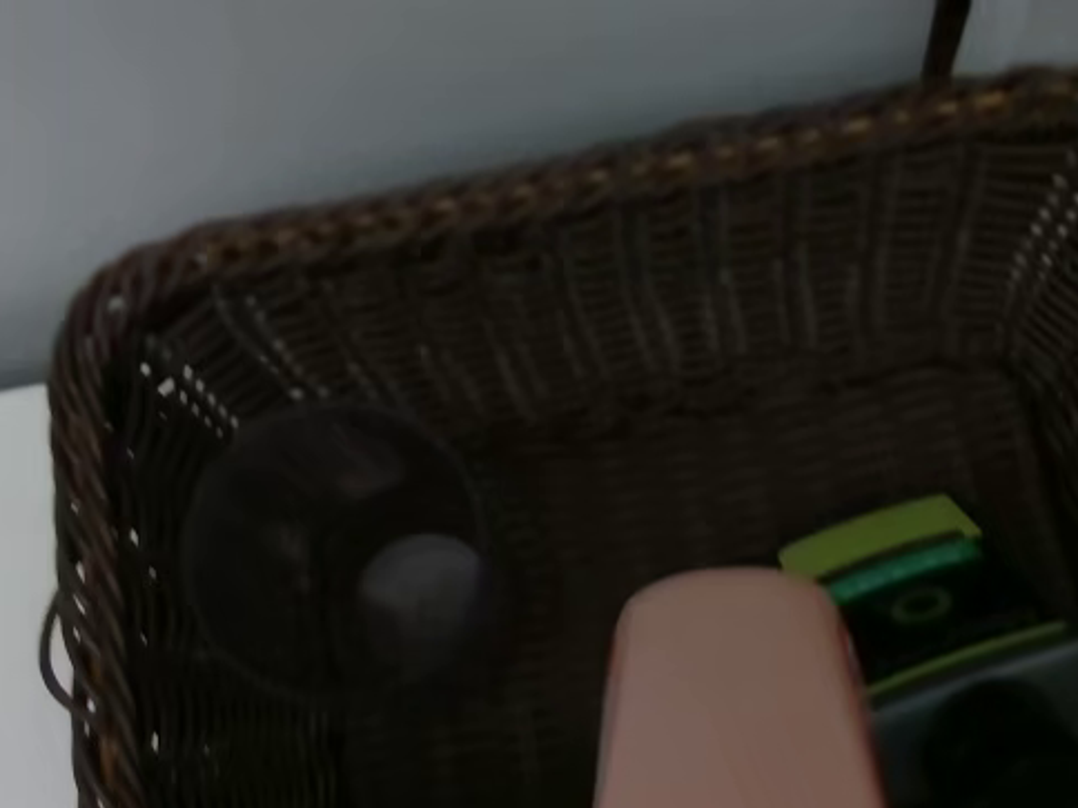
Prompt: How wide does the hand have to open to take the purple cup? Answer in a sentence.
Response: Side to side, the width of the purple cup is about 9.2 cm.

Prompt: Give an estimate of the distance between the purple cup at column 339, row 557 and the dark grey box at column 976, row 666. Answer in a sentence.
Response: As the crow flies, the purple cup to the dark grey box is 21.2 cm.

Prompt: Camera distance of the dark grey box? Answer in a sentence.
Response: Measured from the camera, the dark grey box is 35.2 cm away.

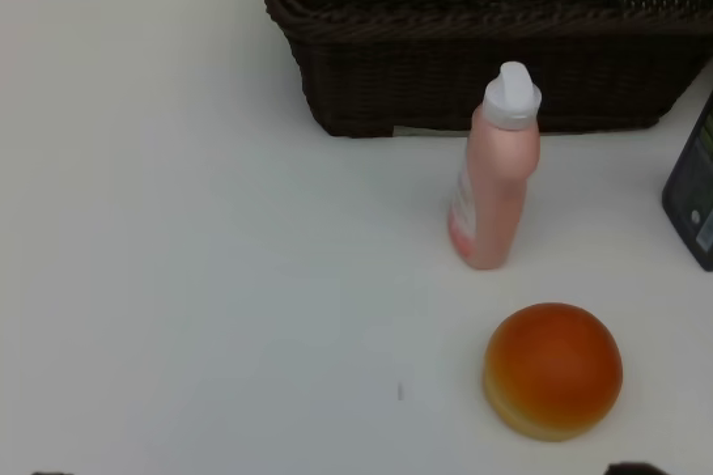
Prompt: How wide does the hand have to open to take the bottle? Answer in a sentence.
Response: Side to side, the width of the bottle is about 3.6 cm.

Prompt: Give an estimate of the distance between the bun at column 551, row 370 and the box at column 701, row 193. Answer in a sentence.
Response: As the crow flies, the bun to the box is 16.4 cm.

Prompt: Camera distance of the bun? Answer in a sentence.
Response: Measured from the camera, the bun is 38.5 cm away.

